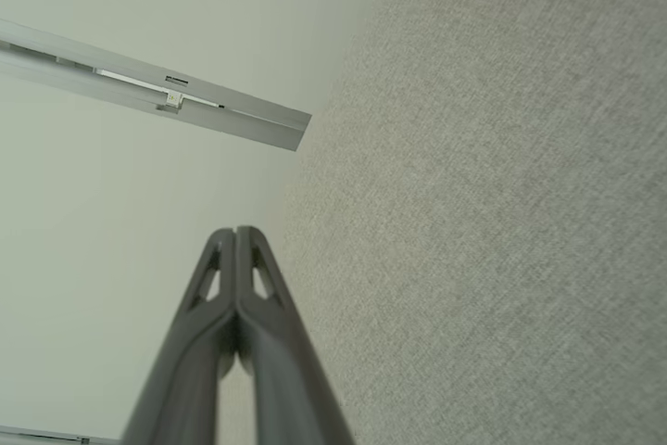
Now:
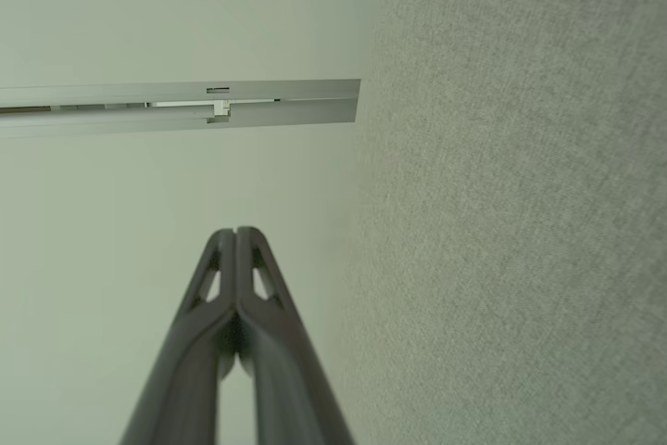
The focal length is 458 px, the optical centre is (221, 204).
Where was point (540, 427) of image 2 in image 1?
[398, 426]
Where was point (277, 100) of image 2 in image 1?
[222, 107]
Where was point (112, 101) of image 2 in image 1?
[67, 58]
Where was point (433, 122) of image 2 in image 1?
[371, 161]
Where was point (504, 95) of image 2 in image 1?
[437, 152]
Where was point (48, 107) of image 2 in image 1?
out of view
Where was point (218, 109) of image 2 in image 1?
[170, 99]
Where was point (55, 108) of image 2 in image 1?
[4, 44]
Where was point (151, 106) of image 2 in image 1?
[105, 75]
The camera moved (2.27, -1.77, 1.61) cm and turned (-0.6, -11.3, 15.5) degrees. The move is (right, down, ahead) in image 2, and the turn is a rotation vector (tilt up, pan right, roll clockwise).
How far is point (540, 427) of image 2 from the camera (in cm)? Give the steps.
Match in image 1: (398, 426)
Lens distortion: too large to triangulate
Depth by eye ≈ 18.3 cm
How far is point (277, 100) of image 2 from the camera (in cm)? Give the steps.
Match in image 1: (222, 107)
Lens distortion: small
With the camera's turn undone = (222, 107) rotated by (0.6, 11.3, -15.5) degrees = (285, 92)
Shift in x = 285 - 277 = 8 px, too small to triangulate
Depth by eye ≈ 74.0 cm
